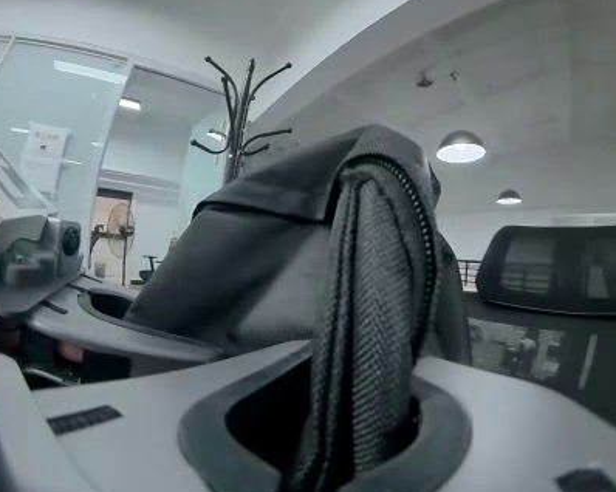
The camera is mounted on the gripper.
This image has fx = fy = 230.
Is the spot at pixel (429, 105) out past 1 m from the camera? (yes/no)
yes
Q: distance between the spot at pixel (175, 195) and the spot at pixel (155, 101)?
160.0 cm
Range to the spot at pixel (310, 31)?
131.1 cm
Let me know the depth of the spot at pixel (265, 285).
13.7 cm
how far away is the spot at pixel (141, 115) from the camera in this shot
310.3 cm
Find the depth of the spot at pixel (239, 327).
13.7 cm
